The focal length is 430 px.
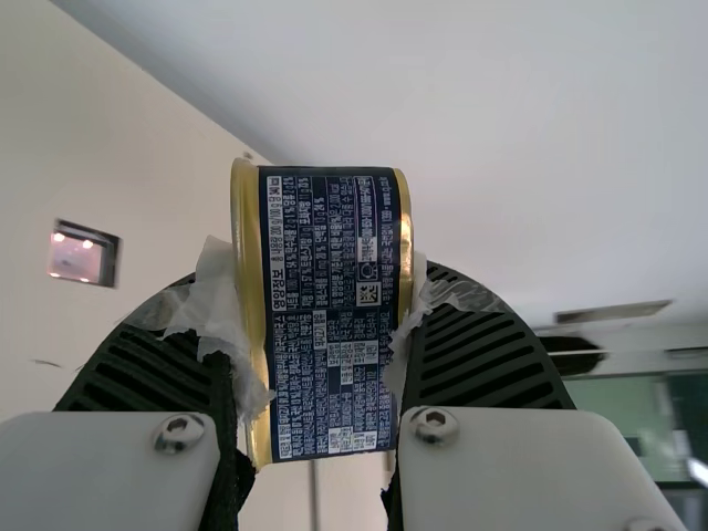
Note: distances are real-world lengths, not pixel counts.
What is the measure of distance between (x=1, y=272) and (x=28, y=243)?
1.18 inches

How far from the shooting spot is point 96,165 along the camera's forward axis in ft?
1.33

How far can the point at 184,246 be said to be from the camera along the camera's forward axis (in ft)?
1.62

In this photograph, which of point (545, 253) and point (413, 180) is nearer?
point (413, 180)

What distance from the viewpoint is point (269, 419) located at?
11.3 centimetres

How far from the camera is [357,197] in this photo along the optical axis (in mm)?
109

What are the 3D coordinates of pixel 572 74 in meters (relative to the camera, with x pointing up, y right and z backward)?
(0.238, 0.283, -0.553)

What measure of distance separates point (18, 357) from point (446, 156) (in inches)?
24.55

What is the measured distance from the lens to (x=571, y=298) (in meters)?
1.78

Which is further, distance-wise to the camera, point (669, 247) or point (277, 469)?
point (669, 247)

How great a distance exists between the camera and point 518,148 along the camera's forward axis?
69.3 centimetres

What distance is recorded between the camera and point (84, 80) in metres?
0.40

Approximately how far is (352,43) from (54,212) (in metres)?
0.36

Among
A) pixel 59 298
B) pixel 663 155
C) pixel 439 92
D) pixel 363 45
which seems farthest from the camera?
pixel 663 155

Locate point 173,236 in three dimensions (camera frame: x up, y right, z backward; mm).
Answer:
(25, -201, -479)

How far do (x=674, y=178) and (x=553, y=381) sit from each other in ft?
3.04

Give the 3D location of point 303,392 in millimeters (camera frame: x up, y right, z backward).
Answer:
(-35, -13, -114)

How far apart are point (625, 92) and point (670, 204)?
1.498ft

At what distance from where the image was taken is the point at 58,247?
14.29 inches

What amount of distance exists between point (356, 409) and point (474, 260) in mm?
1163

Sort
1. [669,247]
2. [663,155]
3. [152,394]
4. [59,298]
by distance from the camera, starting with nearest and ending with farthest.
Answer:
[152,394] → [59,298] → [663,155] → [669,247]

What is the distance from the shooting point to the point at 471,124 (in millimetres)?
639

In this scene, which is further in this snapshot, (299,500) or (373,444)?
(299,500)
